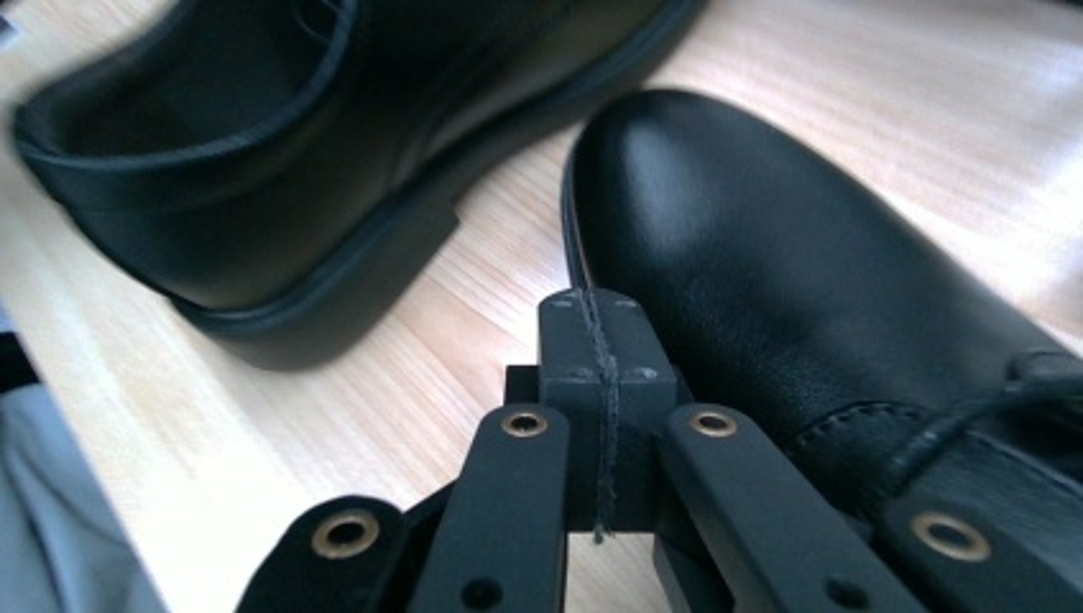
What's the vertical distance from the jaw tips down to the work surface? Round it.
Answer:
The drop is 7 centimetres.
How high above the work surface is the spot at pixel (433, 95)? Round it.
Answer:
Its height is 6 centimetres.
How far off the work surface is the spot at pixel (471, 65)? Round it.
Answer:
It's 6 centimetres up.
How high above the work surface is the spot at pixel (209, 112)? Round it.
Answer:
It's 6 centimetres up.
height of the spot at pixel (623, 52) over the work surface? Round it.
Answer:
It's 2 centimetres up.
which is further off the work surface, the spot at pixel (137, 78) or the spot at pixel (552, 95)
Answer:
The spot at pixel (137, 78) is higher.
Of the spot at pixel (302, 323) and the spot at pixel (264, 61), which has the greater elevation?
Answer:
It's the spot at pixel (264, 61).
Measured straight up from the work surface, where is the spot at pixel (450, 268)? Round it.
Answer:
It's 0 centimetres up.
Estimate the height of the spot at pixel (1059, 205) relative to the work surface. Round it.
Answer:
It's 0 centimetres up.
